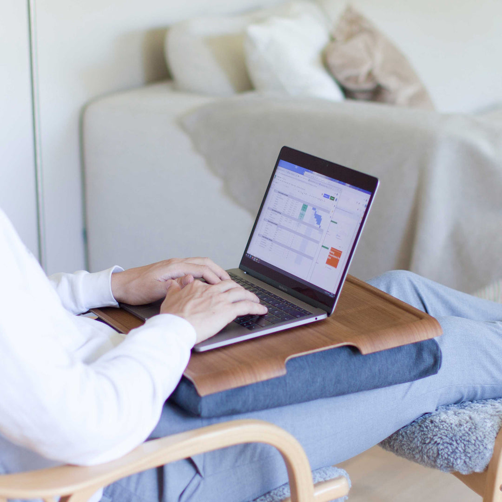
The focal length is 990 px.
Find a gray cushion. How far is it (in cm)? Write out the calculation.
Location: (318, 379)
Opposite edges: (180, 405), (439, 355)
Size in the image = √((439 − 180)² + (405 − 355)²) = 264 px
Physical size ≈ 37.8 cm
Distance from the camera = focal length × physical size ÷ size in the image = 990 × 37.8 ÷ 264 = 141.8 cm
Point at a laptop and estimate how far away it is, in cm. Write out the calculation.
Location: (295, 247)
Opposite edges: (209, 349), (349, 168)
Size in the image = √((349 − 209)² + (349 − 168)²) = 229 px
Physical size ≈ 36.2 cm
Distance from the camera = focal length × physical size ÷ size in the image = 990 × 36.2 ÷ 229 = 156.5 cm
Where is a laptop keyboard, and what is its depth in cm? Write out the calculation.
Location: (272, 305)
Opposite edges: (230, 276), (310, 314)
Size in the image = √((310 − 230)² + (314 − 276)²) = 89 px
Physical size ≈ 13.6 cm
Distance from the camera = focal length × physical size ÷ size in the image = 990 × 13.6 ÷ 89 = 151.3 cm
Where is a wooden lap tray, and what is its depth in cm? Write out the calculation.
Location: (273, 350)
Opposite edges: (107, 322), (436, 320)
Size in the image = √((436 − 107)² + (322 − 320)²) = 329 px
Physical size ≈ 48.1 cm
Distance from the camera = focal length × physical size ÷ size in the image = 990 × 48.1 ÷ 329 = 144.7 cm
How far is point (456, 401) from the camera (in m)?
1.608
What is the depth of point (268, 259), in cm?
163.5
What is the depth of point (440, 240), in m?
2.281
